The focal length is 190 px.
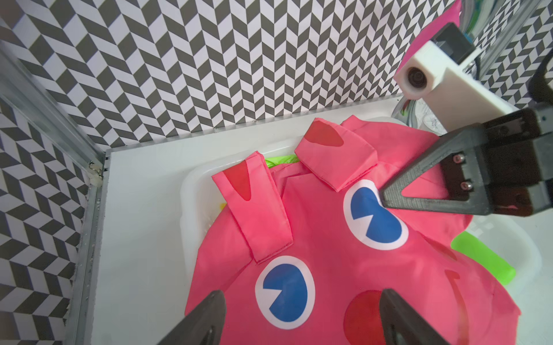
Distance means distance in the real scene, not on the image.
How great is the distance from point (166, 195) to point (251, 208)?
25.3cm

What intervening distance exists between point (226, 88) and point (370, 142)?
327 mm

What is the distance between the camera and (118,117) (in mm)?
360

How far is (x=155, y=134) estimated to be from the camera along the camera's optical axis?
16.10 inches

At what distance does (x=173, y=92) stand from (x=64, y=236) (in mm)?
274

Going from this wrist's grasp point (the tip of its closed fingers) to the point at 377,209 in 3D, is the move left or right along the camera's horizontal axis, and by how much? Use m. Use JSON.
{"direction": "right", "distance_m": 0.064}

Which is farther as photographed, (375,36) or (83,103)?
(375,36)

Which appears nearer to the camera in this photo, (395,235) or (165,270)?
(395,235)

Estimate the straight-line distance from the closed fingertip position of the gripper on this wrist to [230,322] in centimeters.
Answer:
6.3

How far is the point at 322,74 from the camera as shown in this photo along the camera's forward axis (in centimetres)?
45.7

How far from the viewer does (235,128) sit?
1.492 feet

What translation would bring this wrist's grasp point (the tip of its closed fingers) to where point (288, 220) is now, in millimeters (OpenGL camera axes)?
(3, 13, -86)

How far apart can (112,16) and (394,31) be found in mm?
540

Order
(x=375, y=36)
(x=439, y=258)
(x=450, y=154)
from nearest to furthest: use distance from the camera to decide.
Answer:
(x=439, y=258) → (x=450, y=154) → (x=375, y=36)

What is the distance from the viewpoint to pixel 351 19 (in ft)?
1.289

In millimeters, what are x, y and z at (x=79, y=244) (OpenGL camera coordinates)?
(-333, -100, -311)

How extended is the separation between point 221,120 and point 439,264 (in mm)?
440

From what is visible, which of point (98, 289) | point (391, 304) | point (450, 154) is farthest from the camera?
point (98, 289)

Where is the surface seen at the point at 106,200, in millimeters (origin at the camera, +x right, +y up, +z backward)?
(-313, -36, -336)

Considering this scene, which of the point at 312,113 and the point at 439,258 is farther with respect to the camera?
the point at 312,113

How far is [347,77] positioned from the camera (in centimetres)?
49.1

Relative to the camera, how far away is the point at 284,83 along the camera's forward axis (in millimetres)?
437

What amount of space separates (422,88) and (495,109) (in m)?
0.052

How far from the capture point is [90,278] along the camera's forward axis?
275mm

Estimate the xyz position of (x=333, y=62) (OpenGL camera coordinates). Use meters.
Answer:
(0.110, 0.252, -0.446)

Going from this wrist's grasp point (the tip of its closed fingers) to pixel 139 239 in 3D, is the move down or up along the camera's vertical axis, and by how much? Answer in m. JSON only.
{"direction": "down", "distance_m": 0.039}

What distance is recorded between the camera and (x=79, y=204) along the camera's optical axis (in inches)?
13.15
